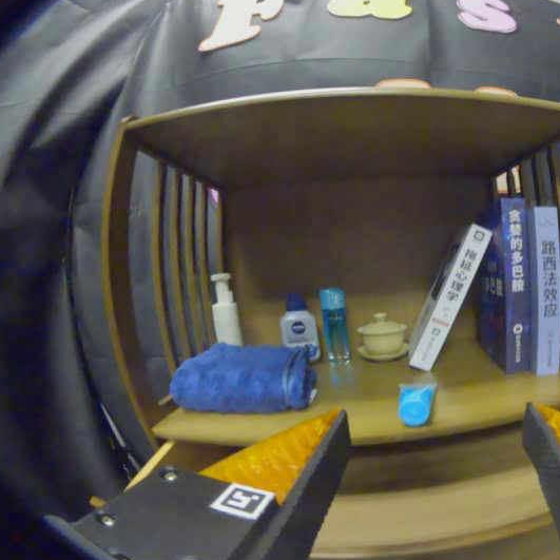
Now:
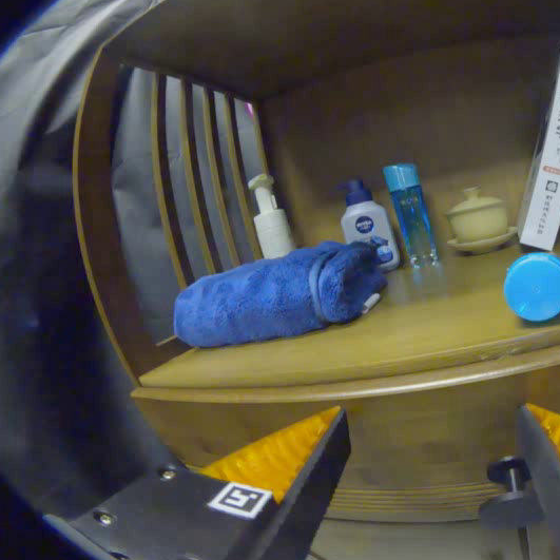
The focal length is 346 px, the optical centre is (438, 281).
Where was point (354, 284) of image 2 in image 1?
[306, 385]
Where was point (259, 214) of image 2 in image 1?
[218, 304]
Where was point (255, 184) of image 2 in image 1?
[218, 279]
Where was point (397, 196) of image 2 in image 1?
[326, 313]
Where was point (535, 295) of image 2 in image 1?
[412, 415]
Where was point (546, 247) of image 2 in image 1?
[426, 369]
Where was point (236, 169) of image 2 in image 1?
[203, 255]
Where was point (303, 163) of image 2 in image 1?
[253, 259]
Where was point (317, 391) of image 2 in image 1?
hidden
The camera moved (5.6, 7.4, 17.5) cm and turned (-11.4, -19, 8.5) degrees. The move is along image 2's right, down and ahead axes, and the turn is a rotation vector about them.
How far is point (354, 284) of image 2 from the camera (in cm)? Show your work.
Match in image 1: (306, 385)
Lens distortion: too large to triangulate
Estimated depth ≈ 26.2 cm
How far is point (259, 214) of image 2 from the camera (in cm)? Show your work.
Match in image 1: (218, 304)
Lens distortion: too large to triangulate
Estimated depth ≈ 41.1 cm
